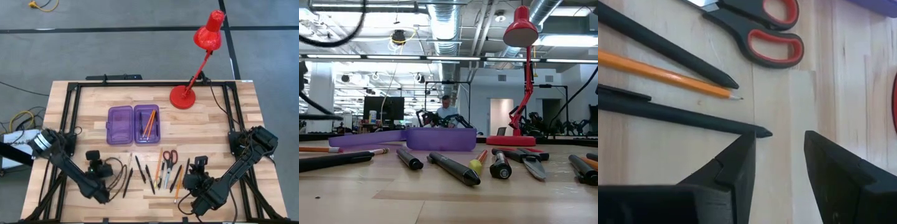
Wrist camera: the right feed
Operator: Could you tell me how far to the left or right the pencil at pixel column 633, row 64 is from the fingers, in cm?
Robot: Just about 8.6 cm left.
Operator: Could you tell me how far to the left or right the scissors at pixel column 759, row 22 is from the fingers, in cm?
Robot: Just about 1.2 cm left.
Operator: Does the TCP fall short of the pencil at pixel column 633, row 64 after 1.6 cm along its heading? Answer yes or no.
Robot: yes
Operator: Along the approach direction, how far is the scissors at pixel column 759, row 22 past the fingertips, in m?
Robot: 0.107 m or so.
